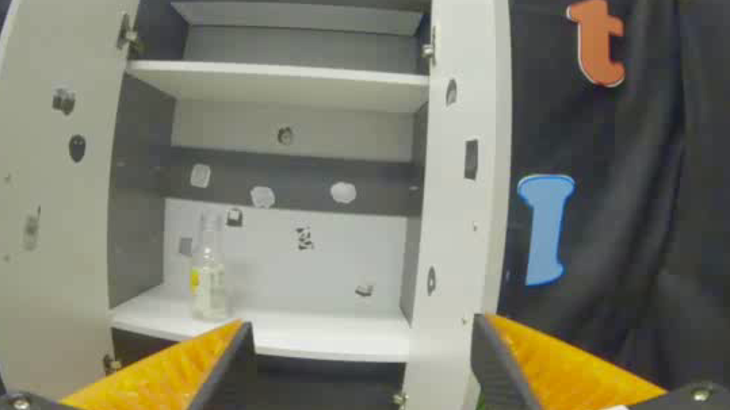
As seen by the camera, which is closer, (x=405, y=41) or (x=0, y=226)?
(x=0, y=226)

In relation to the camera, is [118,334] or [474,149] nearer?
[474,149]

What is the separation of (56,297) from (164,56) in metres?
0.514

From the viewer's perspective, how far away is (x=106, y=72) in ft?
1.568

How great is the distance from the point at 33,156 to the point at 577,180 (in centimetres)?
108.9

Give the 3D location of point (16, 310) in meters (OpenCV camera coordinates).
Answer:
(-0.348, 0.140, 0.326)

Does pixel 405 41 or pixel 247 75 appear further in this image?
pixel 405 41

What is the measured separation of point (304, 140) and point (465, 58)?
496mm

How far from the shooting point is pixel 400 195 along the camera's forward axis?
0.883m

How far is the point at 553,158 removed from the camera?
38.94 inches

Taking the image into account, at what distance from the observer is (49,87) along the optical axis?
0.359 metres

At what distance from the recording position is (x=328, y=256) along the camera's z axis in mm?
885

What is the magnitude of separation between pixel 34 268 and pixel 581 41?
1241 millimetres

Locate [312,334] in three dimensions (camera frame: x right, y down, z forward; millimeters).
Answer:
(-90, 261, 730)

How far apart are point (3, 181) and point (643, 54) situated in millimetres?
1394

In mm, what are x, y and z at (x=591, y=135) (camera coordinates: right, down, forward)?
(580, -182, 993)

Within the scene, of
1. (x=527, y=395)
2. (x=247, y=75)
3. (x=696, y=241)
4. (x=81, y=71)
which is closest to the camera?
(x=527, y=395)

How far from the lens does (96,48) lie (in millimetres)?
441

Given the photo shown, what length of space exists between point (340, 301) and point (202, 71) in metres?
0.580

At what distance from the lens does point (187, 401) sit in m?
0.097

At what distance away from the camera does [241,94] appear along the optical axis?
2.417 ft

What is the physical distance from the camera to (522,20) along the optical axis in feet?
3.114

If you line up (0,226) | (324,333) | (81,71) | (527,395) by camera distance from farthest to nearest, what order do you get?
(324,333) → (81,71) → (0,226) → (527,395)
